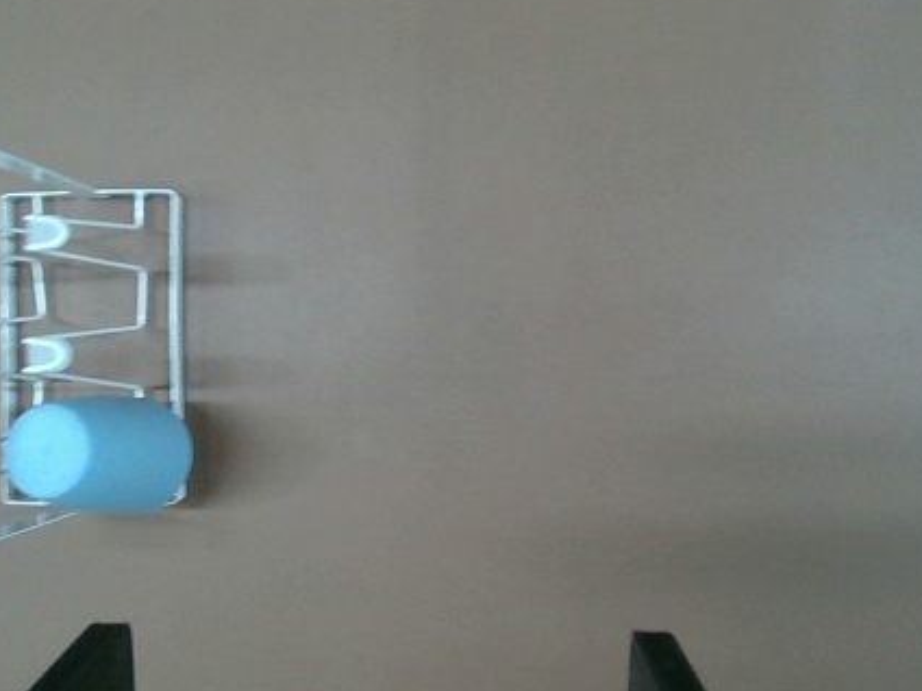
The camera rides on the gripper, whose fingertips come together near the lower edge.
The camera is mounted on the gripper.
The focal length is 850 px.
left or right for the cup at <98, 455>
left

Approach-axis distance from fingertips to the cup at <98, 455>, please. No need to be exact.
approximately 30 centimeters

